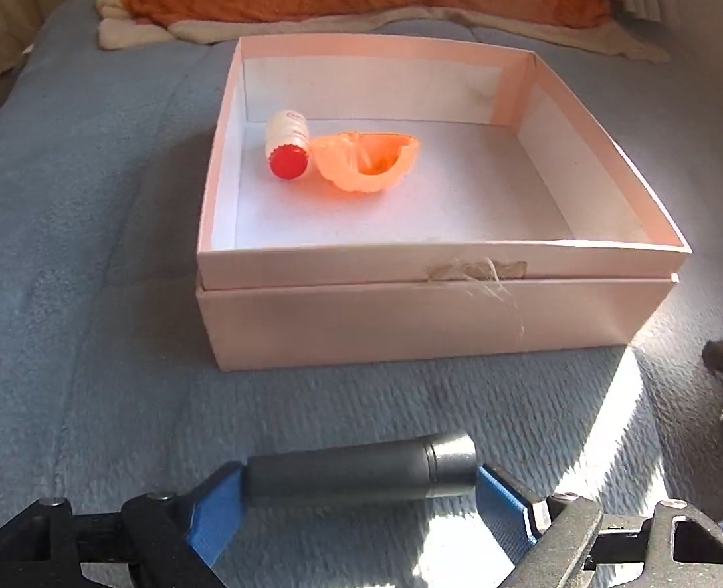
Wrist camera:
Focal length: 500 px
Compare the dark grey cylinder at (345, 474) with the open pink box at (438, 310): which one is closer to the camera? -> The dark grey cylinder
How far does the camera sit from the red cap at (288, 164)? -> 275 mm
Let me know the depth of the point at (562, 19). -> 504 mm
How far into the scene is the point at (135, 413), counting from the camera? -> 185 mm
I'd like the distance from the camera to the point at (261, 29). -> 463 mm
I want to know how far the point at (145, 385) is from the camera. -> 193 mm
Tell me the distance between the camera and the point at (171, 403). -> 189 mm
what is distance of the point at (230, 56) to the camera -> 417 mm
